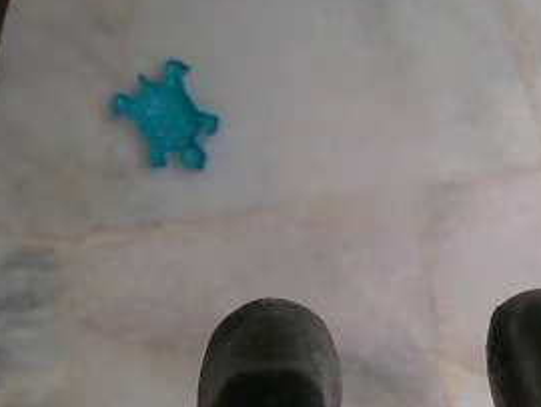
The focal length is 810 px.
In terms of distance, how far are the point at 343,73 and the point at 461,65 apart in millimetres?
93

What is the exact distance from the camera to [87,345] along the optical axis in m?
0.65

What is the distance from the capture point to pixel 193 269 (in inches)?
25.30

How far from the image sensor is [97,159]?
2.190 ft

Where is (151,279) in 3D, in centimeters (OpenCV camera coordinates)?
(-9.4, 6.2, 64.6)

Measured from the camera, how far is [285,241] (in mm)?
637

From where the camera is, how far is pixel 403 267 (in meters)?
0.62

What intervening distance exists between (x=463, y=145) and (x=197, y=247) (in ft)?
0.74

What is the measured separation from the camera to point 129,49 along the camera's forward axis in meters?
0.68

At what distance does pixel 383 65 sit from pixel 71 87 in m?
0.25

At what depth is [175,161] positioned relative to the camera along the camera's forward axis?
65.5cm

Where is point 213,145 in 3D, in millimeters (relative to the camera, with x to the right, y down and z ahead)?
(-45, -44, 655)

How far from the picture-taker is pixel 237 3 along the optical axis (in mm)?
675

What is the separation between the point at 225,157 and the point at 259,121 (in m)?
0.04

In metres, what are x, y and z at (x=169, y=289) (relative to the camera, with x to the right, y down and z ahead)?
(-0.080, 0.070, 0.643)

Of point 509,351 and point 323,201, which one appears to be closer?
point 509,351

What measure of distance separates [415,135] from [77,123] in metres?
0.27

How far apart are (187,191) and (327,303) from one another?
0.470 feet

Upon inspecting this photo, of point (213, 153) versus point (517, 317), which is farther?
point (213, 153)

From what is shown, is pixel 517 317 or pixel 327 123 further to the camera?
pixel 327 123

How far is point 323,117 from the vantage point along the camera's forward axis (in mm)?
650
